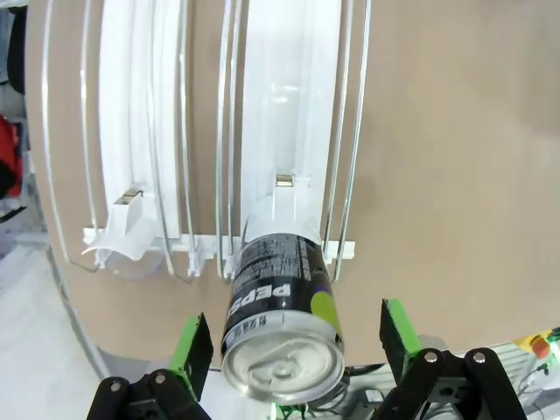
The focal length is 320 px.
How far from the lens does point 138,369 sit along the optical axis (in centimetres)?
164.7

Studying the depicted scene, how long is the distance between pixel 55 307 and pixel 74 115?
1590mm

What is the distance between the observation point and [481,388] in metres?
0.077

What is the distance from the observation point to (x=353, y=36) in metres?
0.200

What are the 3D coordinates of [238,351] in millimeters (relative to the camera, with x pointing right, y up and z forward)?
(-20, -52, 124)

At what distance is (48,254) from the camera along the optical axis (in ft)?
4.189

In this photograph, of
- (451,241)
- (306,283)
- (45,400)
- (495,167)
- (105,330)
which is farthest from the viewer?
(45,400)

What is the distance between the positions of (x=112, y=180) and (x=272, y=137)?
13.7 centimetres

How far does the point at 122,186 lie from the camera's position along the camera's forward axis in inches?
9.29

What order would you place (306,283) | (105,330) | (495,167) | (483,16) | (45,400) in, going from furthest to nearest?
1. (45,400)
2. (105,330)
3. (495,167)
4. (483,16)
5. (306,283)

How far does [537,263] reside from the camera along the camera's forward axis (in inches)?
11.57

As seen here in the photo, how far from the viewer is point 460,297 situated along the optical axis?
30.7 centimetres

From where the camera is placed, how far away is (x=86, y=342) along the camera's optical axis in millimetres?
1512

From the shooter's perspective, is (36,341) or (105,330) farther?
(36,341)

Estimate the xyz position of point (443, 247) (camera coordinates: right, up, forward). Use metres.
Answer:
(0.150, -0.020, 0.277)

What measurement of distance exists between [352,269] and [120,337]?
27.2 centimetres

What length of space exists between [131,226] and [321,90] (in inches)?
6.60

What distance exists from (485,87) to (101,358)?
7.014 feet

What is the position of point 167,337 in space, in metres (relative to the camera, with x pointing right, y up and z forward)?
(-0.131, -0.122, 0.317)

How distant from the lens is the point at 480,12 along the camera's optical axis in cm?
18.5

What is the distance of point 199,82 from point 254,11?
2.58 inches

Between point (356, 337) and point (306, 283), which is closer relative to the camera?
point (306, 283)
